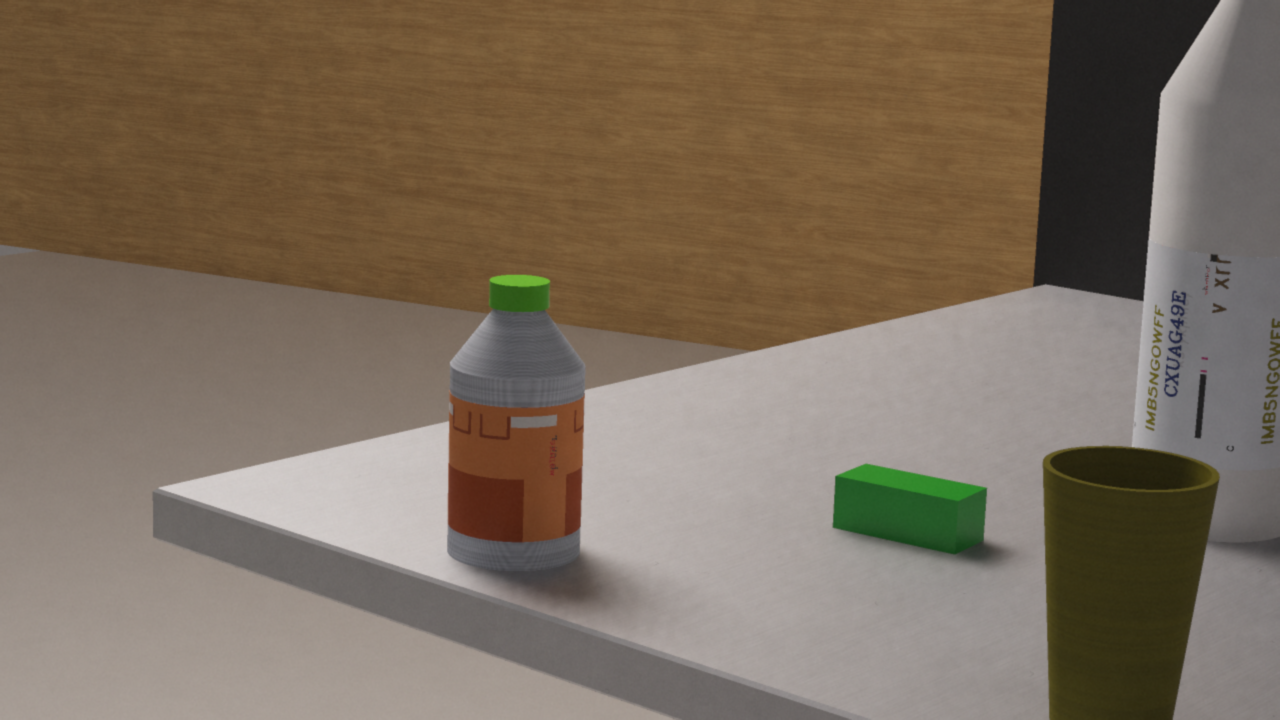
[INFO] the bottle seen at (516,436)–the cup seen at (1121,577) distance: 0.33 metres
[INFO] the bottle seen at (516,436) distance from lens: 1.17 metres
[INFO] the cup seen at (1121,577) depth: 0.95 metres
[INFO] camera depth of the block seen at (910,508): 1.24 metres
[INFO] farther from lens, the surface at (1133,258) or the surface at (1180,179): The surface at (1133,258)
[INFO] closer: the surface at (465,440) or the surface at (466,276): The surface at (465,440)
